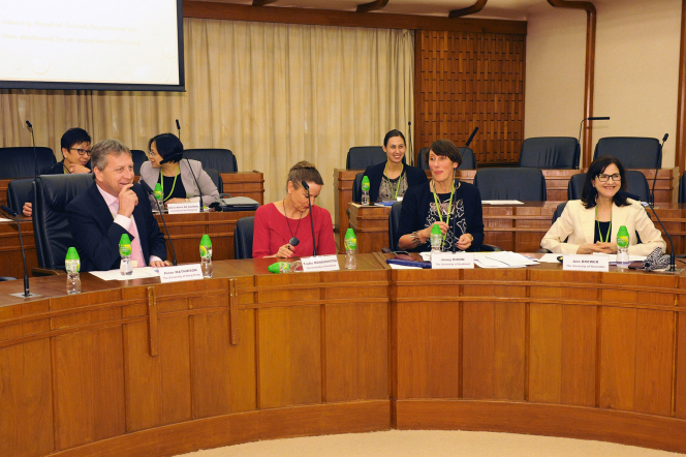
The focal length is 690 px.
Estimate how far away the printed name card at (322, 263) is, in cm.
290.2
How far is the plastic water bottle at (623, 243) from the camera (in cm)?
301.0
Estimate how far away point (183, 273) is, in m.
2.691
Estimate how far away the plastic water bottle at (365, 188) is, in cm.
535.5
